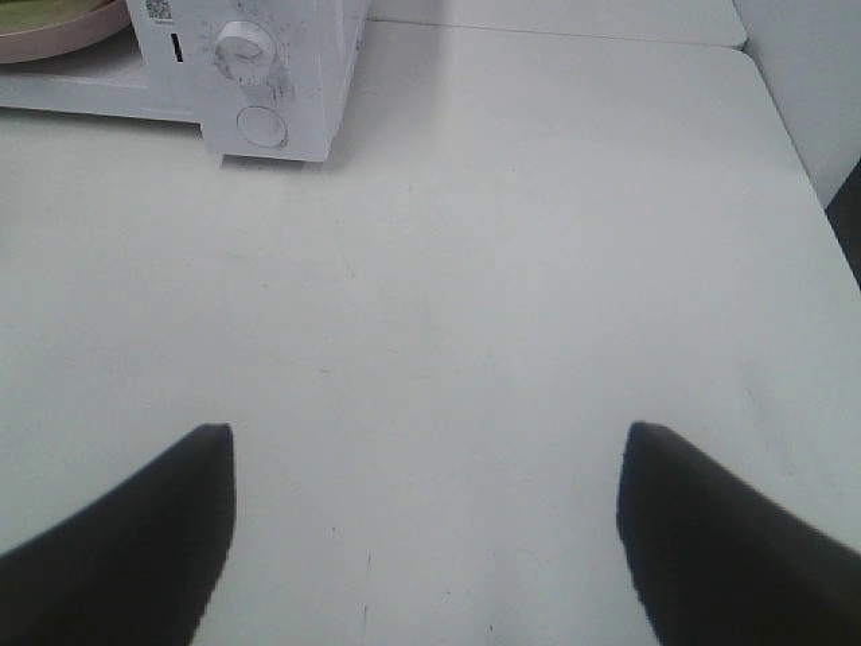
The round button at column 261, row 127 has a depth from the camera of 49.4 centimetres.
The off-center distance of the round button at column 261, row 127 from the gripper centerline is 11.5 centimetres left.
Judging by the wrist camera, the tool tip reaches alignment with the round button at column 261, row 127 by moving up.
